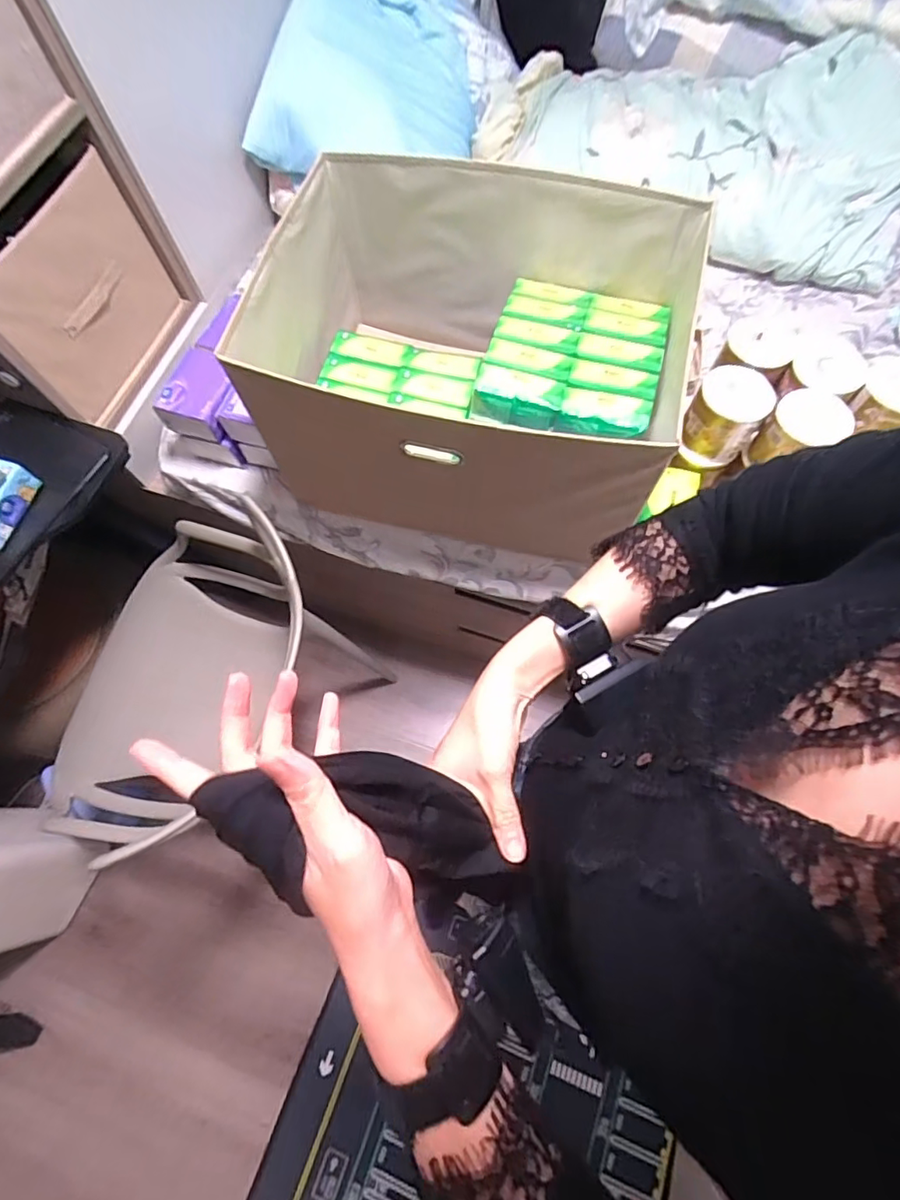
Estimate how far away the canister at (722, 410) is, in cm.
85.1
